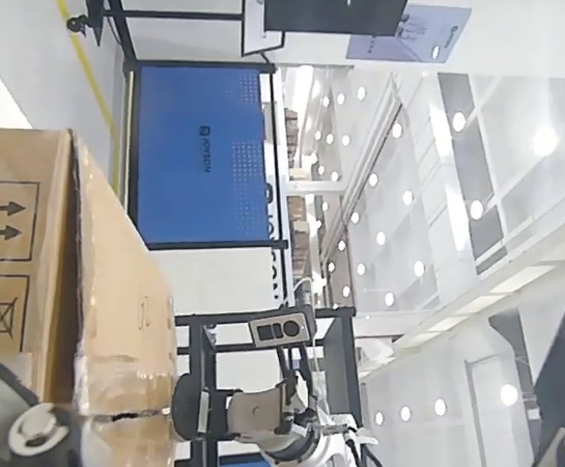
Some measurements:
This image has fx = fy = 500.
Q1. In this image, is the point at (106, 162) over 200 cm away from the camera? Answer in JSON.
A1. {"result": true}

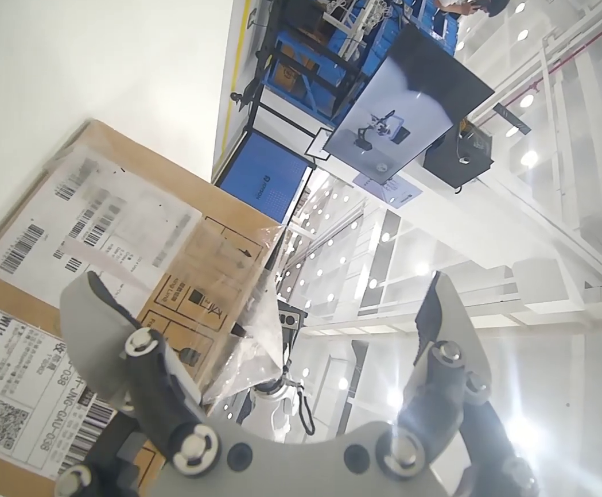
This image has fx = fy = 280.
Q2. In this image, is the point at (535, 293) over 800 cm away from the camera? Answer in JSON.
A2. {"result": false}

